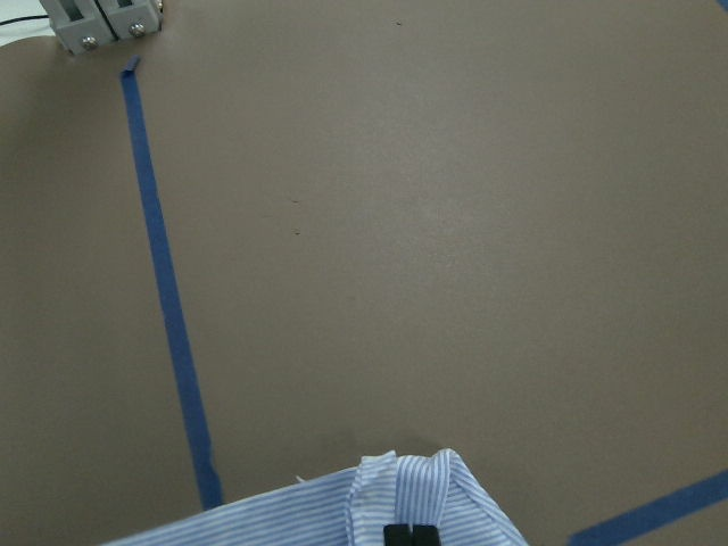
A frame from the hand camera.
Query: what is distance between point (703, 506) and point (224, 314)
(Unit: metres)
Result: around 0.226 metres
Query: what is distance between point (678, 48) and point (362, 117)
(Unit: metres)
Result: around 0.207 metres
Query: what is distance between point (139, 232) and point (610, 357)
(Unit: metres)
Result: around 0.246 metres
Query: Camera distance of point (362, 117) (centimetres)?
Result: around 31.4 centimetres
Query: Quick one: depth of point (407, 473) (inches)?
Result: around 7.9 inches
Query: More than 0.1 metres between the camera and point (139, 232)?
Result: yes
